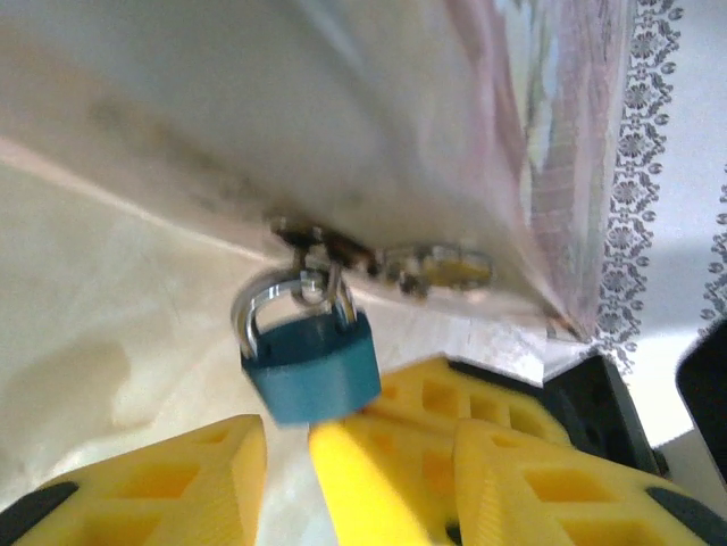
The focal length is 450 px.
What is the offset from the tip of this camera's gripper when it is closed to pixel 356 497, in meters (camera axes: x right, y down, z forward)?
(-0.001, 0.016, 0.008)

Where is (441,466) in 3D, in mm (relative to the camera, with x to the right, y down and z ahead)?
(19, 43, 101)

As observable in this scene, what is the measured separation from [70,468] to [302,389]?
56 millimetres

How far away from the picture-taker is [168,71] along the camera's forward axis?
0.10m

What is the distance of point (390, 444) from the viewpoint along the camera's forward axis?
0.333 ft

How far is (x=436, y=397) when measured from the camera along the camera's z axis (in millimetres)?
120

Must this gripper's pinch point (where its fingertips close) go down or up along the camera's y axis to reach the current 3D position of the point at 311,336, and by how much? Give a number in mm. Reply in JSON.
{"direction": "up", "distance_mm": 23}

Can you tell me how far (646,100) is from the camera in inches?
21.84

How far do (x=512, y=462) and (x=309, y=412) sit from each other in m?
0.04

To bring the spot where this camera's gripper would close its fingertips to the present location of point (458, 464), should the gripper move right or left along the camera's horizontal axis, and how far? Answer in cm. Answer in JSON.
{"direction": "right", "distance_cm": 2.0}

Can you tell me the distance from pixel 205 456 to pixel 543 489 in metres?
0.06

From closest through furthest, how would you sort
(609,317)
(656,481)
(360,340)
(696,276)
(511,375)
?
(656,481), (360,340), (511,375), (696,276), (609,317)

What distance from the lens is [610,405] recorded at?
0.447 ft

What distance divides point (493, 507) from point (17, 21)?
116mm

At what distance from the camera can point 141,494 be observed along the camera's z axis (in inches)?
2.80

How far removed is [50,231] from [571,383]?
6.06 inches

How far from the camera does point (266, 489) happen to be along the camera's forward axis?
152mm

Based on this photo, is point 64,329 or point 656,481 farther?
point 64,329

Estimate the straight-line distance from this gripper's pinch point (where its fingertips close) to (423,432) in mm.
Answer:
20

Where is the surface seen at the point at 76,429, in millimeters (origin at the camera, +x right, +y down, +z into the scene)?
(-61, 33, 97)

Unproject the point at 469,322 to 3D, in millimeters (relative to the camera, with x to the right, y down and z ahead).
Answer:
(80, 32, 315)

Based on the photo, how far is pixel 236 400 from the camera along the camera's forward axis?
13.6cm

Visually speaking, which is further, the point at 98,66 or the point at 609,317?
the point at 609,317

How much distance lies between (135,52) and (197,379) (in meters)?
0.08

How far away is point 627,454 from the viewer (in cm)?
12.4

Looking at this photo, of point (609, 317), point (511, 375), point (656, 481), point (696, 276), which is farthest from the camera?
point (609, 317)

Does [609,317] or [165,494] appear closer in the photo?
[165,494]
